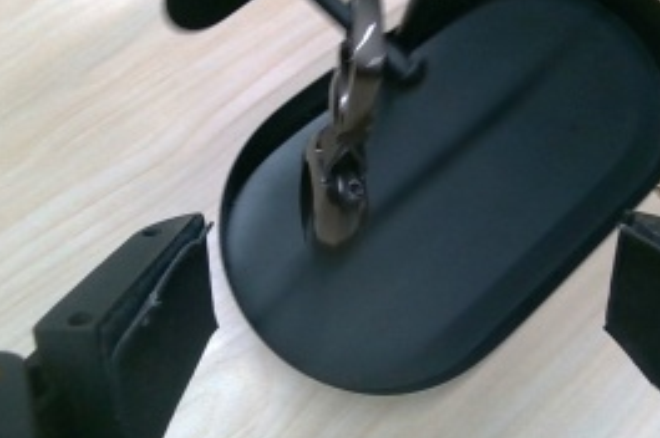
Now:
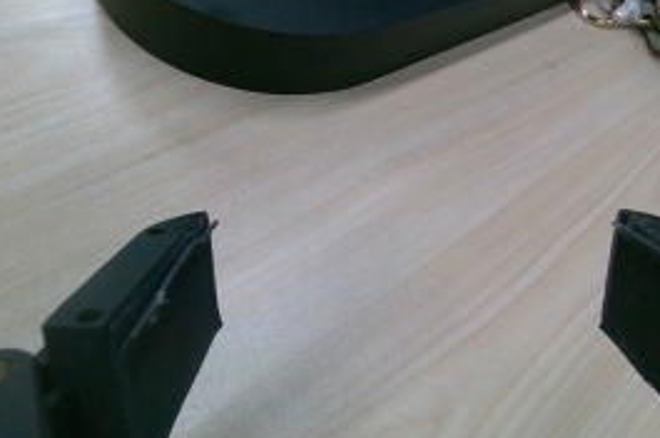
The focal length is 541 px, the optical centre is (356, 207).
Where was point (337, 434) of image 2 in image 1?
out of view
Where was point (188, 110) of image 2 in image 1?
[338, 425]
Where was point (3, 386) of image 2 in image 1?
on the gripper
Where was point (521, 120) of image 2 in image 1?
[600, 363]
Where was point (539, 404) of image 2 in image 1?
out of view
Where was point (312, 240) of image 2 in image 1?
out of view
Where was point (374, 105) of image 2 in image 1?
[478, 380]
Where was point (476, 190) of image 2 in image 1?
out of view
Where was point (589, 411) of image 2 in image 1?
out of view
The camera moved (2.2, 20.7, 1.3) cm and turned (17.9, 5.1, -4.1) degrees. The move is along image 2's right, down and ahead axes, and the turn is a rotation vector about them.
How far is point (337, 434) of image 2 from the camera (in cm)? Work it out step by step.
In image 1: out of view, so can't triangulate
Depth ≈ 14.2 cm
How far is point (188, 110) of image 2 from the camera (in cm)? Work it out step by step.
In image 1: (338, 425)
Lens distortion: small
Corrected for the turn = (338, 425) rotated by (-17.9, -5.1, 4.1) degrees = (254, 658)
Shift in y = 658 - 110 = 548 px
Pixels from centre = 658 - 207 = 451 px
Depth = (focal length × move down - pixels from centre × move ahead) / shift = (541 × 20.7 - 451 × 1.3) / 548 = (11198.7 - 586.3) / 548 = 10612.4 / 548 = 19.4 cm
